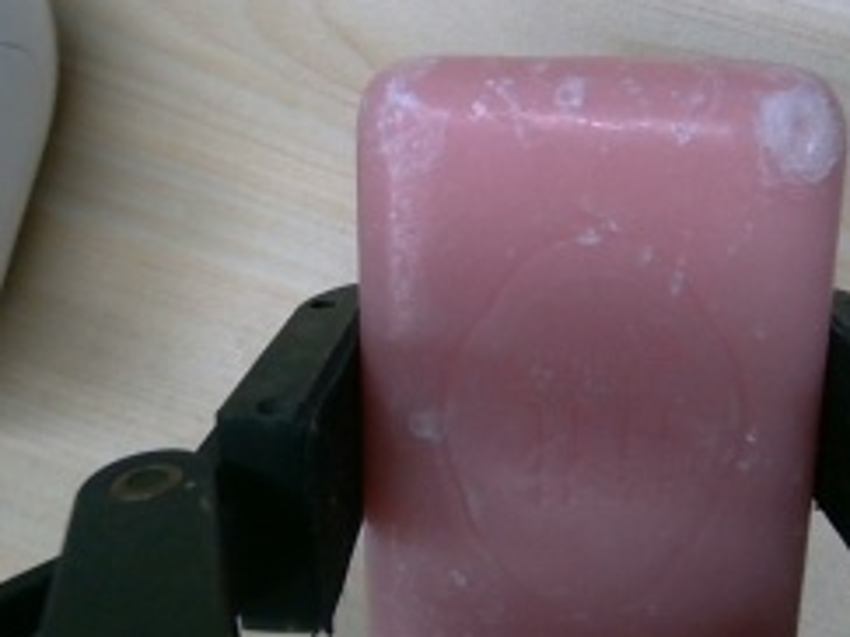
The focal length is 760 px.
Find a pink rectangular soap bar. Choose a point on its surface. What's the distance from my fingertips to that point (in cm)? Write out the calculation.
Where the fingertips would meet: at (576, 334), depth ≈ 11.2 cm
Pink rectangular soap bar: at (603, 194), depth ≈ 7.6 cm
Forward = object depth - fingertip depth = 7.6 - 11.2 = -3.6 cm
Right of the fingertips ≈ 0.0 cm
Down from the fingertips ≈ -1.6 cm
Straight-line distance = √(forward² + right² + down²) = √((-3.6)² + 0.0² + (-1.6)²) = 3.9 cm
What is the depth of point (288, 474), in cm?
7.0
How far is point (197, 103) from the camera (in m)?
0.164
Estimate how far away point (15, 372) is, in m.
0.177
